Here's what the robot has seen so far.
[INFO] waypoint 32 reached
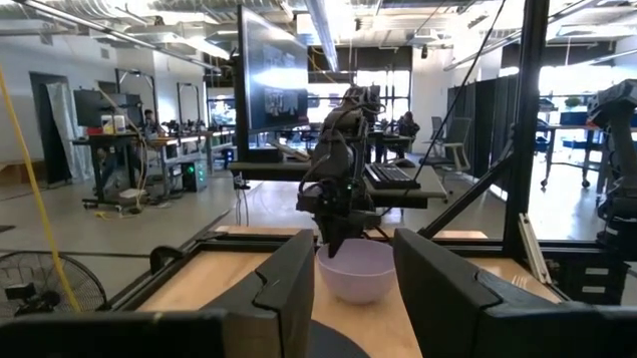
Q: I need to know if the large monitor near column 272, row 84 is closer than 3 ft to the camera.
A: No
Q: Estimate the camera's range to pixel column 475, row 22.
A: About 15.2 ft
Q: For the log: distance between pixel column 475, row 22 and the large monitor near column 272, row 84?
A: About 14.9 ft
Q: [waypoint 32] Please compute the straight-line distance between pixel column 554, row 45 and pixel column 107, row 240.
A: About 20.5 ft
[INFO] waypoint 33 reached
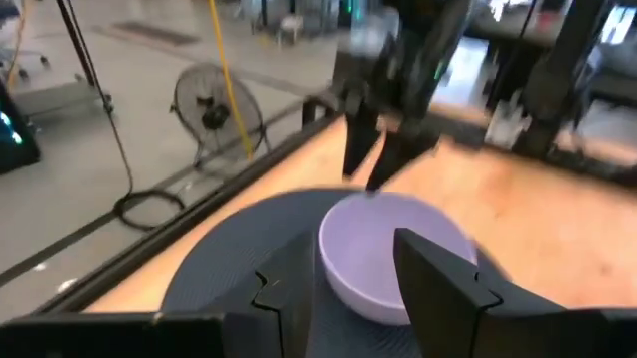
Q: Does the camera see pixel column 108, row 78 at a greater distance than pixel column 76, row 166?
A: Yes
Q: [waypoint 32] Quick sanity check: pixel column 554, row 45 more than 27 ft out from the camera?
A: No
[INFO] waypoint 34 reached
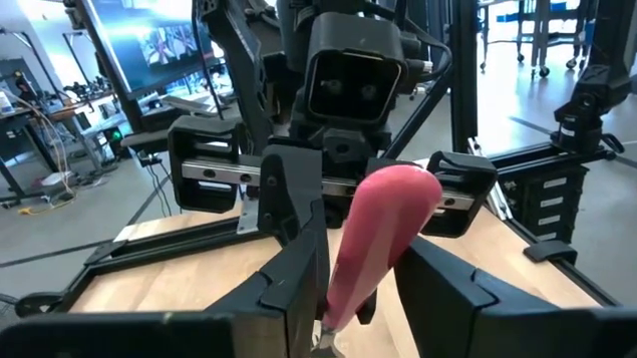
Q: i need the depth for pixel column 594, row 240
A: About 5.1 ft
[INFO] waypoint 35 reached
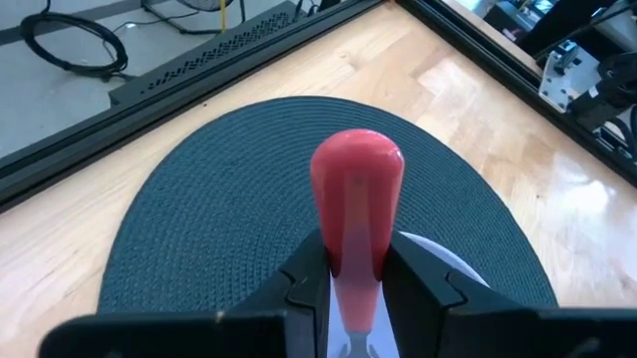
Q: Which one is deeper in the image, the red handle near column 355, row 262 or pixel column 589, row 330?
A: The red handle near column 355, row 262
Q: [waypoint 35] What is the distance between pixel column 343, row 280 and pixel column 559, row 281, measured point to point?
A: About 0.9 ft
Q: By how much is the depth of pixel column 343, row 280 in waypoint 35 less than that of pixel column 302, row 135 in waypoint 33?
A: 1.6 ft
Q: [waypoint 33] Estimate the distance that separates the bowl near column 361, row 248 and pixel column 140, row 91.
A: About 9.8 ft
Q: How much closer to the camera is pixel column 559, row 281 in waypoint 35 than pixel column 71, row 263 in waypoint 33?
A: 3.5 ft
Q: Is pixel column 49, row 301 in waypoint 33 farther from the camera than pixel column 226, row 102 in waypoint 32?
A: No
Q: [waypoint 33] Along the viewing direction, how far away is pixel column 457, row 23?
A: About 0.9 ft
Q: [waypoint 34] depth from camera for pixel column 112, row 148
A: About 14.8 ft
